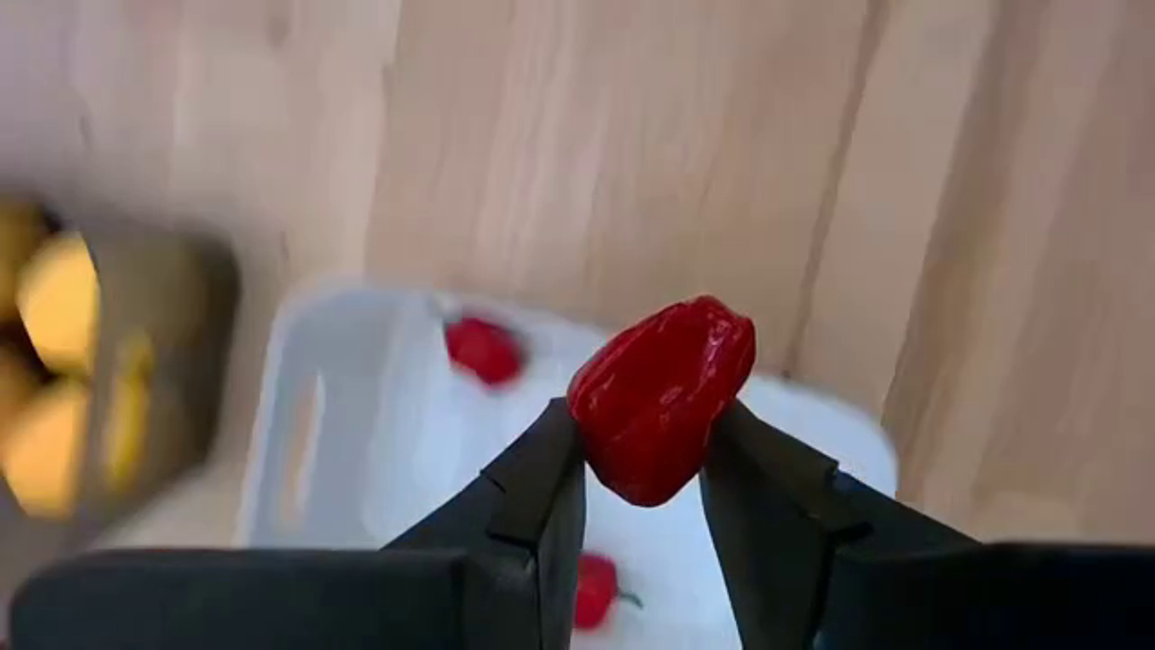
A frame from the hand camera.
1. Shove the red berry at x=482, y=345 toward the red pepper at x=659, y=380: does it go right or left in this picture?
Right
2. With image x growing to the right, if the target is the red pepper at x=659, y=380 and the gripper is at the red berry, is the error (target x minus gripper x) positive or negative?
Positive
3. Of the right or left border of the picture, which does the white tray at x=367, y=452 sit away from?
Right
